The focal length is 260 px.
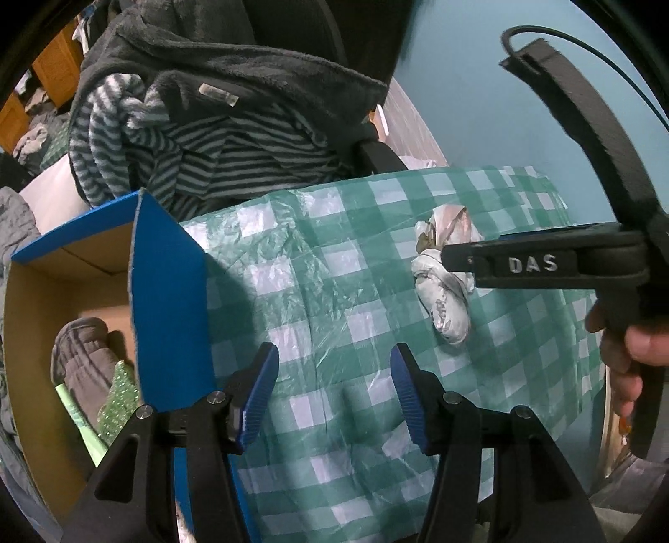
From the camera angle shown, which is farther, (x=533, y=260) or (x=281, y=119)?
(x=281, y=119)

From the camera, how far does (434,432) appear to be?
0.07m

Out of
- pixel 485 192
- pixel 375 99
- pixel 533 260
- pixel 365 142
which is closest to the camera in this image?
pixel 533 260

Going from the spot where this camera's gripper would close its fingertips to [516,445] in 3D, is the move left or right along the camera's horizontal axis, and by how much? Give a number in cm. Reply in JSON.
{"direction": "right", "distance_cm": 5.5}

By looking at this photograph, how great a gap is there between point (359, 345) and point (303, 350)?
0.05m

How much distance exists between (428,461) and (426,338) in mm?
124

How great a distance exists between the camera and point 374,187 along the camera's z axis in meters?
0.26

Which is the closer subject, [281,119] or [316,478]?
[316,478]

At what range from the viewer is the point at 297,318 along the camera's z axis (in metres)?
0.21

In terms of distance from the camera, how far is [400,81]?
71.5 centimetres

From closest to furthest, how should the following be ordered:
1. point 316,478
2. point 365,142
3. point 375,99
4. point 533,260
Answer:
point 533,260 → point 316,478 → point 375,99 → point 365,142

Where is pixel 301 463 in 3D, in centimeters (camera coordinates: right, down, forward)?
(-2.7, 15.9, 18.0)

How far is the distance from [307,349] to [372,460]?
11.9cm

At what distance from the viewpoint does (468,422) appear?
0.06m

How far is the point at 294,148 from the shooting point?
0.39 meters

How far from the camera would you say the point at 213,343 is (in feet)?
0.66

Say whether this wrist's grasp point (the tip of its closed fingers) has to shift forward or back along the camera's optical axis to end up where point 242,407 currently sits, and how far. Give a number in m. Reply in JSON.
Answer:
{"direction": "back", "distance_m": 0.056}

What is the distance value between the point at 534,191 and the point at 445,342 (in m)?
0.29

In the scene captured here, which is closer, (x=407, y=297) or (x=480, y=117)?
(x=407, y=297)

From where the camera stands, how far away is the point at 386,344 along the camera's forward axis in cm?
21.4

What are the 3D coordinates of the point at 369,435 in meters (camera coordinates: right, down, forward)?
(0.032, 0.134, 0.192)

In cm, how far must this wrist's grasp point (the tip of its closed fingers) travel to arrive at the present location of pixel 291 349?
8.7

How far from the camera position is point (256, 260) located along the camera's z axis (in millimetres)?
224

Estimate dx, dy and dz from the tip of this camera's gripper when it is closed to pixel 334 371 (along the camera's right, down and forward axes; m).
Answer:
(0.001, 0.040, 0.075)

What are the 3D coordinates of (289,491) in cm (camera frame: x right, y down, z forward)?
(-3.9, 19.0, 17.1)

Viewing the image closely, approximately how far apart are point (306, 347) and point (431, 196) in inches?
8.05

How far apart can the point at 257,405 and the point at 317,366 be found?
124mm
